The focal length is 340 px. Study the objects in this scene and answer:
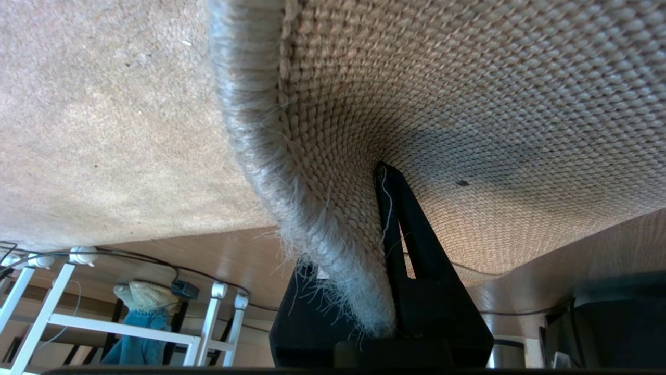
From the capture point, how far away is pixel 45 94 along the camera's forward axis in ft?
0.86

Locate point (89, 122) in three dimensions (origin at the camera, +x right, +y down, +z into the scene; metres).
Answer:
(-0.219, -0.063, 0.295)

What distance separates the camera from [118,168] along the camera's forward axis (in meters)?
0.37

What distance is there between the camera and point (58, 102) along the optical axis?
0.895 ft

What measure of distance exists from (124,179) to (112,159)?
0.175ft

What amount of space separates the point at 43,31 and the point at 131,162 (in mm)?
169

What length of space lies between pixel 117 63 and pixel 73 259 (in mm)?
720

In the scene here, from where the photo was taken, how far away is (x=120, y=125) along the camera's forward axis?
29.6 centimetres

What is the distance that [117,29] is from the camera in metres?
0.20

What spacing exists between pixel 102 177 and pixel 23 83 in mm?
164

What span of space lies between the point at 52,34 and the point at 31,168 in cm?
27.3

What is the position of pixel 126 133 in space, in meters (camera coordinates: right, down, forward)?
(-0.192, -0.056, 0.306)

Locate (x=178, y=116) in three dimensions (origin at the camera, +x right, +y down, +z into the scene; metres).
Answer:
(-0.130, -0.064, 0.277)

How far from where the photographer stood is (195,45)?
8.19 inches

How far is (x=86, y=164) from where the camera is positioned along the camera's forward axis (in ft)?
1.21

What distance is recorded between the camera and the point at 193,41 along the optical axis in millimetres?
206

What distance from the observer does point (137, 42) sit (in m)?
0.21

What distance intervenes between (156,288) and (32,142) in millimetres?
899
